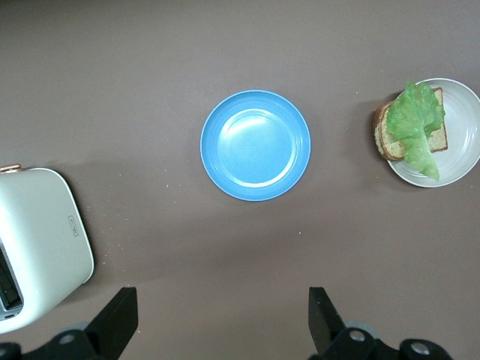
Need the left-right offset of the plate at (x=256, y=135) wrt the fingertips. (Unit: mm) Right by 35 mm.
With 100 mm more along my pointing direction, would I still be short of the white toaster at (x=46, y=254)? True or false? True.
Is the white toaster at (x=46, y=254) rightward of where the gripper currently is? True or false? False.
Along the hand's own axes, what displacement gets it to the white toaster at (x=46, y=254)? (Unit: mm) Left by 281 mm, then down by 67 mm, then forward by 258 mm.
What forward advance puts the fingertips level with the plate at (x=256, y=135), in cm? 38.1 cm.
